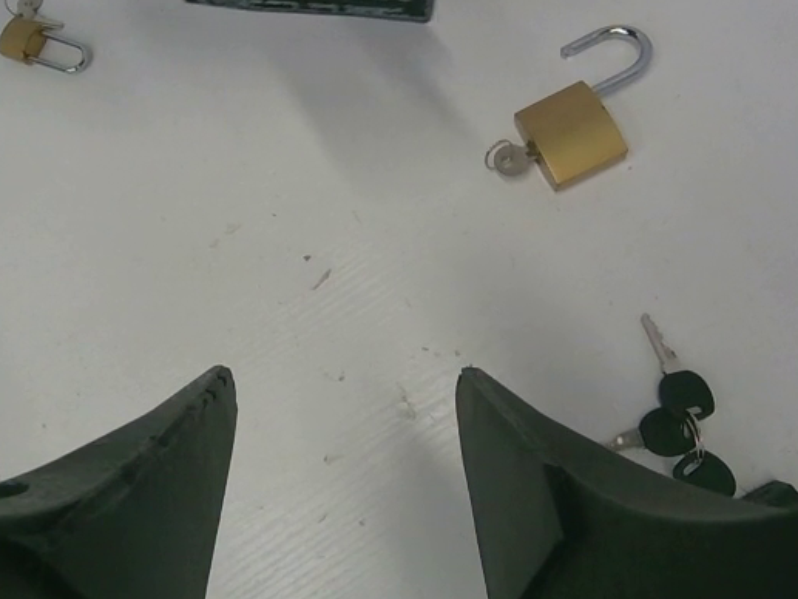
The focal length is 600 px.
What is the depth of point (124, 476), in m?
0.080
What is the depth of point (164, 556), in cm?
9.1
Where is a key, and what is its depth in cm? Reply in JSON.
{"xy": [664, 433], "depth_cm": 27.3}
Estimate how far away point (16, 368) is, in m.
0.378
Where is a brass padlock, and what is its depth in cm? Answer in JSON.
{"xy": [22, 39], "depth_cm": 42.5}
